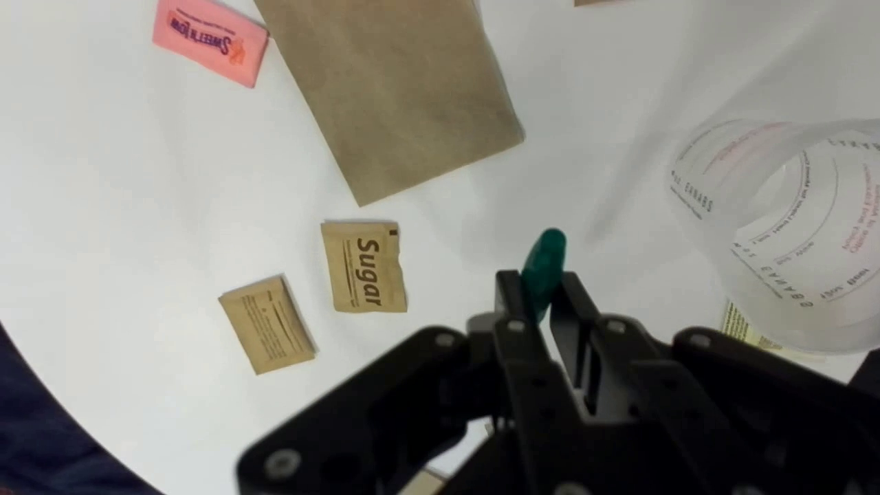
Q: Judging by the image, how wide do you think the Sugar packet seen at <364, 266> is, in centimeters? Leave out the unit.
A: 4.5
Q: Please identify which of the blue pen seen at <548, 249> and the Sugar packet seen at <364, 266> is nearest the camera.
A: blue pen
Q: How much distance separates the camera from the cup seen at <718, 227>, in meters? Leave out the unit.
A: 0.210
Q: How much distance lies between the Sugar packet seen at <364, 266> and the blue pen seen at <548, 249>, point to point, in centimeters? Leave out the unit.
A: 17.8
